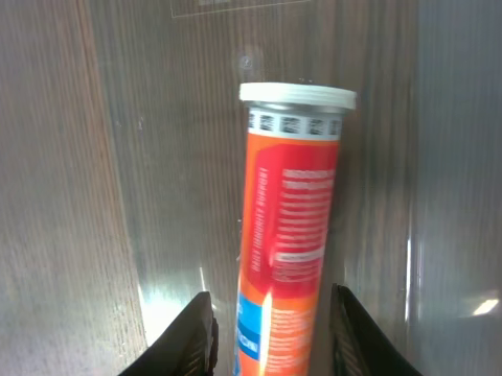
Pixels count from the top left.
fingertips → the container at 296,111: 5.6 centimeters
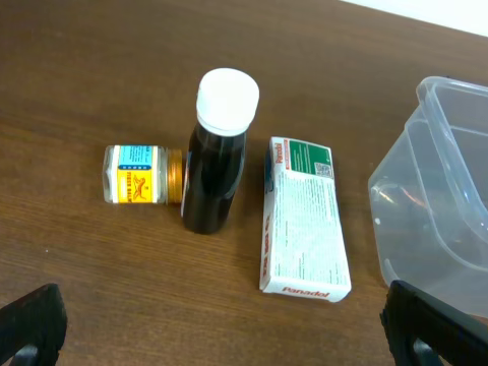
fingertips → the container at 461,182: 15.1 centimeters
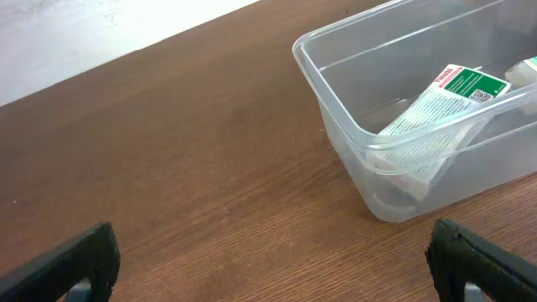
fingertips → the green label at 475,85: 23.9 centimeters
